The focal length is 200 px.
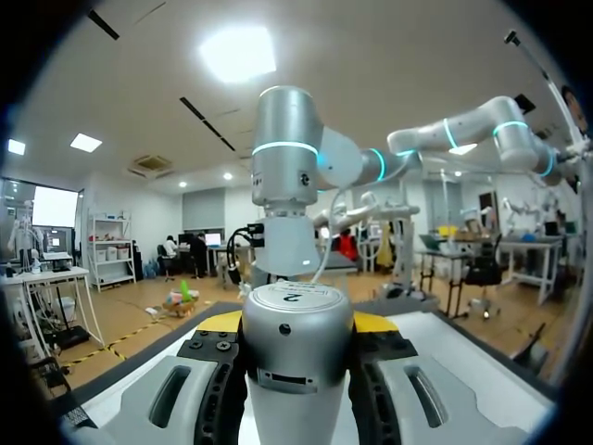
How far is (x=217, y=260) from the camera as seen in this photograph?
16.164 ft

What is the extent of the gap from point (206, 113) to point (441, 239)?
5.314 meters

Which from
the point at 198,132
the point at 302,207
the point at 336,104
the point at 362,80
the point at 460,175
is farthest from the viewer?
the point at 460,175

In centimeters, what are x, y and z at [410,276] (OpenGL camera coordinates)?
(119.2, -51.9, -187.7)

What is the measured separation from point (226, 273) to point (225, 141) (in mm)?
2367

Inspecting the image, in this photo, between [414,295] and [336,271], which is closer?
[336,271]

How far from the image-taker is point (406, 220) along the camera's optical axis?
1.911 meters

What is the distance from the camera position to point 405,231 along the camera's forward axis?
1.912m

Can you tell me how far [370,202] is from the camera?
137.5cm

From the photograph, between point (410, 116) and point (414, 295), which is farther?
point (410, 116)

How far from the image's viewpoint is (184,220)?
5.120 meters

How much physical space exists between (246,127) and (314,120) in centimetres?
284.9

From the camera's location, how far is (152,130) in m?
2.022

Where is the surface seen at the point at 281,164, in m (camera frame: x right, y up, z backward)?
(-0.026, 0.083, -0.242)

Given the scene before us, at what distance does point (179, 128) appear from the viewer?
222.5 centimetres

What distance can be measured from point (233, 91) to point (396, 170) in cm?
218.4

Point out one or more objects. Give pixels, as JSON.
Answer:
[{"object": "pale ceiling", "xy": [397, 65]}, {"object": "square ceiling panel", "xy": [239, 54]}]

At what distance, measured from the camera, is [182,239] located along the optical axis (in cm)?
507.5
